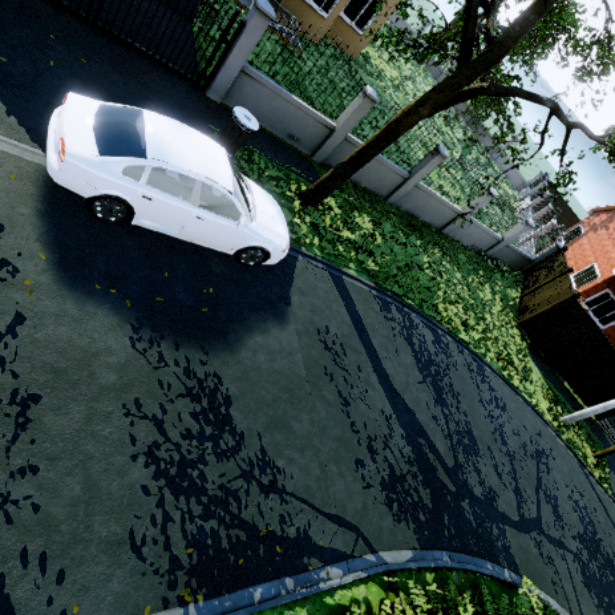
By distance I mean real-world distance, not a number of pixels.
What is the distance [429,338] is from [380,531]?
260 inches

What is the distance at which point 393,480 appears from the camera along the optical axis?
8.43 metres

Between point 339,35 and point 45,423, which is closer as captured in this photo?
point 45,423

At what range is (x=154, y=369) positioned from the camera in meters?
6.32

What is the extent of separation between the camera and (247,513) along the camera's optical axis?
19.8 ft

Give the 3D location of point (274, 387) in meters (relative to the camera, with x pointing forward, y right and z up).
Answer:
(7.67, -0.60, -1.48)

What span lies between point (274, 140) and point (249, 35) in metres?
2.72

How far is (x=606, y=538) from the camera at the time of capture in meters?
13.7

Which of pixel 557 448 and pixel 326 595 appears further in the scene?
pixel 557 448

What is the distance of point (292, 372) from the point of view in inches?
322

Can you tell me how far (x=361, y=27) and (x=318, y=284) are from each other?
54.7 ft

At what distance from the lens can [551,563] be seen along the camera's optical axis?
35.0ft

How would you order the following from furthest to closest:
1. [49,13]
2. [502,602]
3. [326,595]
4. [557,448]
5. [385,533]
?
1. [557,448]
2. [49,13]
3. [502,602]
4. [385,533]
5. [326,595]

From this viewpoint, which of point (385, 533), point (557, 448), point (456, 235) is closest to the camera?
point (385, 533)

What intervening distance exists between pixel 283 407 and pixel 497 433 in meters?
8.08

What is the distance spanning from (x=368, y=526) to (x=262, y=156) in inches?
365

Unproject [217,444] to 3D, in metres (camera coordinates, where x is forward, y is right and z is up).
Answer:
(6.32, -1.37, -2.09)

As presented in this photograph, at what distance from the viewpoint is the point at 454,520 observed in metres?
9.03

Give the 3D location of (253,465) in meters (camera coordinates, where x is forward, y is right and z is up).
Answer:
(6.52, -0.85, -2.50)

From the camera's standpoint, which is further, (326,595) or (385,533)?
(385,533)

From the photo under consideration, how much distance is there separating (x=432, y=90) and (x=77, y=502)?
1014 centimetres

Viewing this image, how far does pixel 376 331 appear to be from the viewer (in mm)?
10985

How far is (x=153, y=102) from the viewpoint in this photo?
31.7 feet
